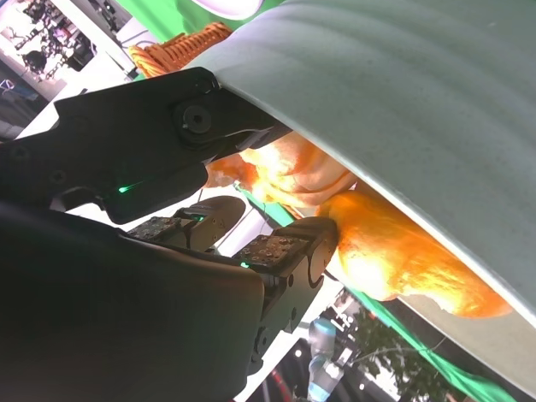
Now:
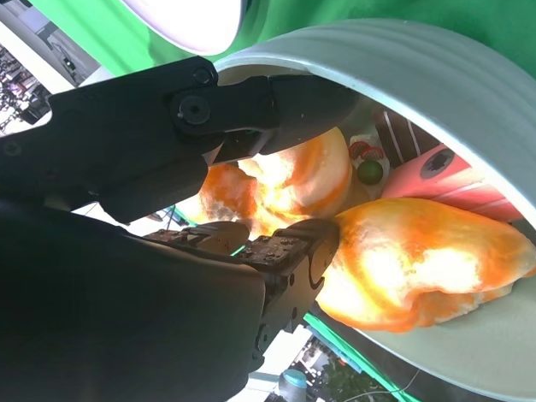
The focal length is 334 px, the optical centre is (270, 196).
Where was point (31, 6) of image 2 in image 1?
out of view
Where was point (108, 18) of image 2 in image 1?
out of view
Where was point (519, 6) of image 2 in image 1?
out of view
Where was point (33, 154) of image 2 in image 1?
on the gripper
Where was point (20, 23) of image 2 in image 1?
out of view
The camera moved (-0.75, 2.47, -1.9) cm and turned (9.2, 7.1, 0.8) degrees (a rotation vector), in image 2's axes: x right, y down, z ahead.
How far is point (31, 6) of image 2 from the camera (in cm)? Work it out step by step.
Match in image 1: out of view, so can't triangulate
Estimated depth ≈ 80.0 cm
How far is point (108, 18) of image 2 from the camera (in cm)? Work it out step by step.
Match in image 1: out of view, so can't triangulate
Estimated depth ≈ 37.8 cm
